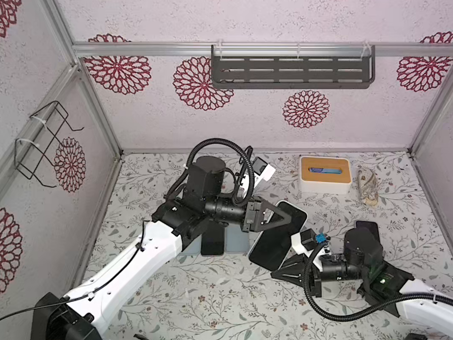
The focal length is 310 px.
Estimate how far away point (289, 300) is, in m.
0.876
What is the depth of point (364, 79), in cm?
94.9
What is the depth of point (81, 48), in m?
0.930
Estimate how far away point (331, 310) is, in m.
0.861
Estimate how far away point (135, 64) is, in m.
0.997
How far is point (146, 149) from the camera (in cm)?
126.3
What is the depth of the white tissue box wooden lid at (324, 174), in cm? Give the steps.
Endpoints: (297, 174), (351, 174)
Actual span ~ 18.7 cm
Span in the image = 351 - 297 = 54 px
Depth = focal length * actual span / span in the image = 310 * 18.7 / 54 = 107.4 cm
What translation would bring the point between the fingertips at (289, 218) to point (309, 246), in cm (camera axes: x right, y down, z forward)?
3.2, 4.5, -5.4
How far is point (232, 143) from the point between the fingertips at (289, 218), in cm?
22.2
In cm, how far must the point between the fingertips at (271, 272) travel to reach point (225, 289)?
26.1
